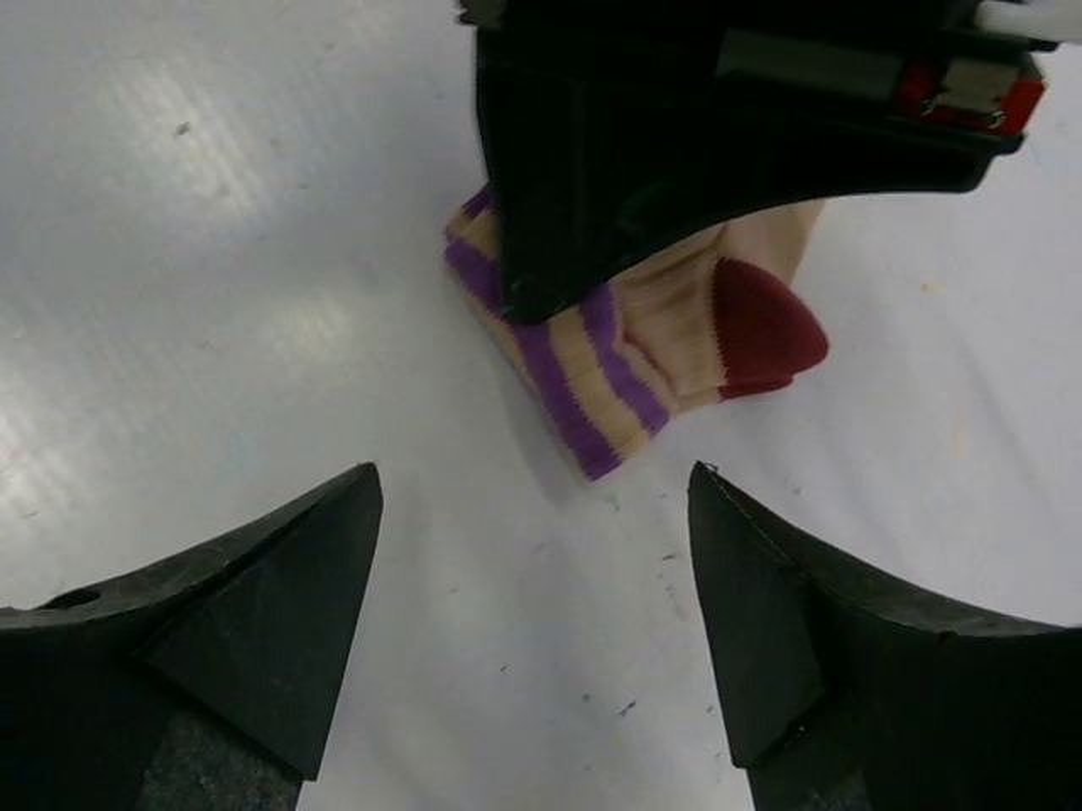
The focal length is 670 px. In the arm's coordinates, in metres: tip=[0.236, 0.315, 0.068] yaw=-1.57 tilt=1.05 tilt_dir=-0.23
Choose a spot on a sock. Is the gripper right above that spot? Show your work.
Sock: pixel (704, 325)
Spot straight below the gripper: (464, 485)
Gap right in the picture ≈ 0.080 m
Gap up in the picture ≈ 0.056 m
Picture right, in the arm's axes = (cos(yaw), sin(yaw)) = (cos(-1.57), sin(-1.57)) = (0.001, -1.000)
Picture up, in the arm's axes = (-sin(yaw), cos(yaw)) = (1.000, 0.001)
Move = gap right · picture right + gap up · picture up = 0.080 · (0.001, -1.000) + 0.056 · (1.000, 0.001) = (0.056, -0.080) m
Goal = tip + move = (0.236, 0.315) + (0.056, -0.080) = (0.292, 0.235) m
Length of the move = √(0.056² + (-0.080)²) = 0.098 m
Lined up (within 0.02 m)? 0.098 ≥ 0.02, so no
